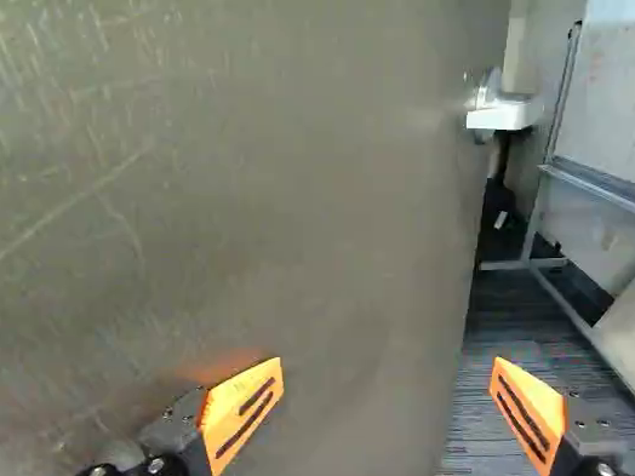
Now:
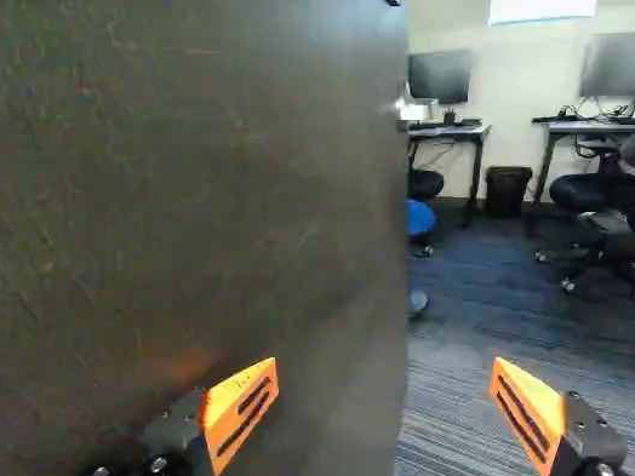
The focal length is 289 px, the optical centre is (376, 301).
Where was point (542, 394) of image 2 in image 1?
on the gripper
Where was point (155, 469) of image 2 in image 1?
on the gripper
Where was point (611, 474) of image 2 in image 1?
on the gripper
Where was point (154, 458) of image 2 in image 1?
on the gripper
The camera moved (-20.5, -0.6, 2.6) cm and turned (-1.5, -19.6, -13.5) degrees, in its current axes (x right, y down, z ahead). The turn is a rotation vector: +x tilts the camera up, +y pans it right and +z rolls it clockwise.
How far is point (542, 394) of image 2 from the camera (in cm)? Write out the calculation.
Same point in image 1: it moves with the camera, so can't triangulate
Depth by eye ≈ 14.1 cm
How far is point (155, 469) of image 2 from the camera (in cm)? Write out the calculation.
Same point in image 1: it moves with the camera, so can't triangulate
Depth by eye ≈ 10.1 cm
